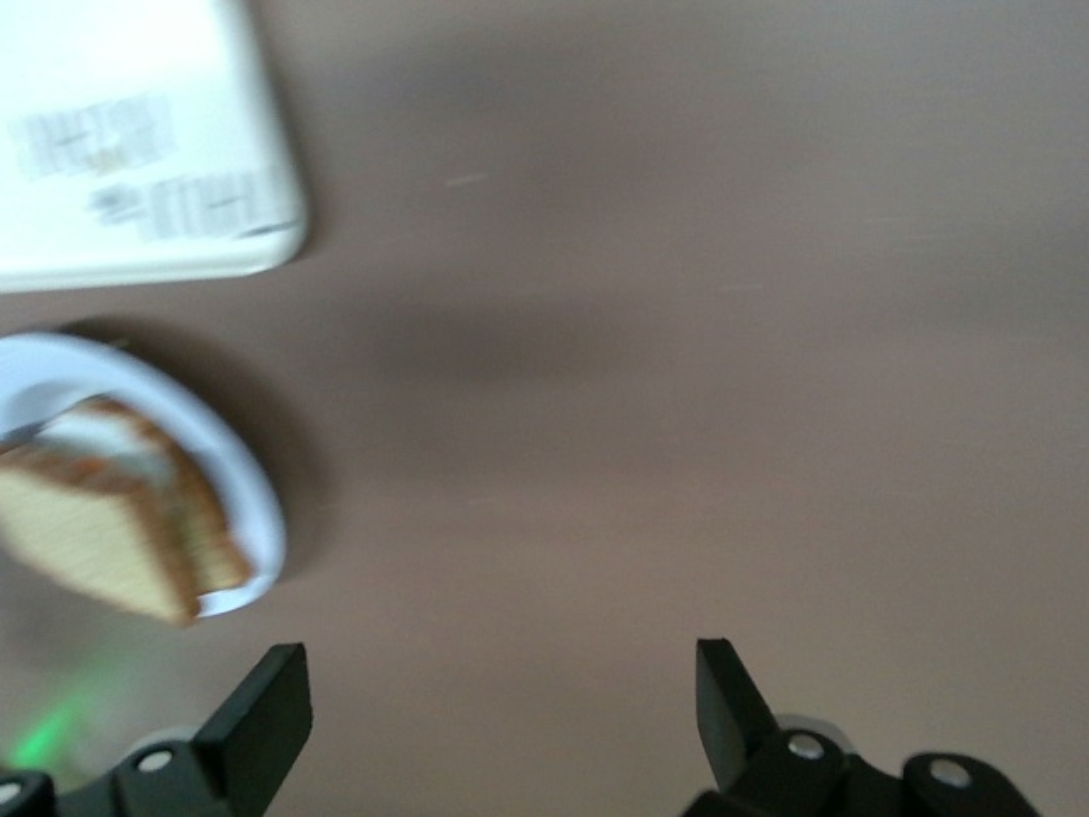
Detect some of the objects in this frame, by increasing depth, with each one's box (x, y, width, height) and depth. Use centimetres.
1. white plate: [0, 334, 286, 282]; 38.1 cm
2. bread slice: [37, 397, 215, 197]; 38.6 cm
3. bread slice: [0, 443, 199, 183]; 39.6 cm

